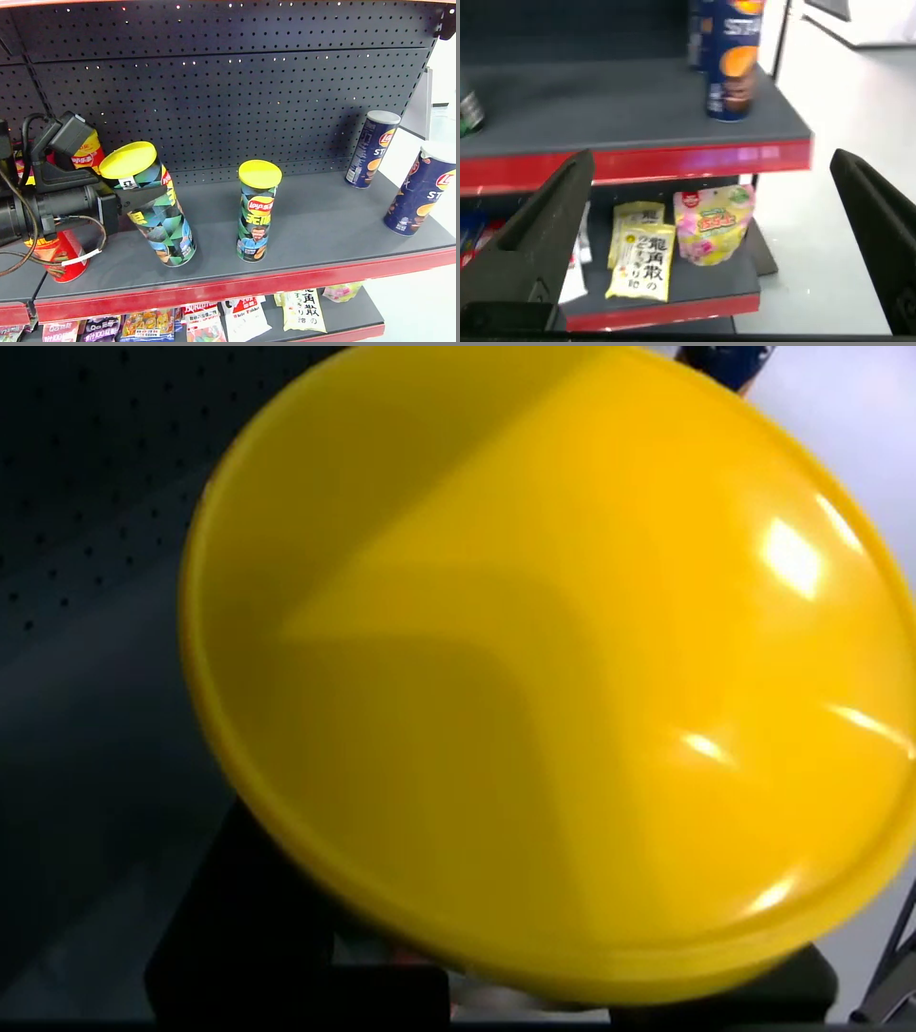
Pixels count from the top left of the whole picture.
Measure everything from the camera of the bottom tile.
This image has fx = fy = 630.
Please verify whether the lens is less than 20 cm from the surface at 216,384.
no

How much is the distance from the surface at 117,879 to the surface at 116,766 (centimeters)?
6.3 cm

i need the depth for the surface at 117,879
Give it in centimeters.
29.1 cm

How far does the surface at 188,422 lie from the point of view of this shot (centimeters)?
37.9 cm

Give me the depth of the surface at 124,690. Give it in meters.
0.351 m

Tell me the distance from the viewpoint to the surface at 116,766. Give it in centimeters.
32.3 cm

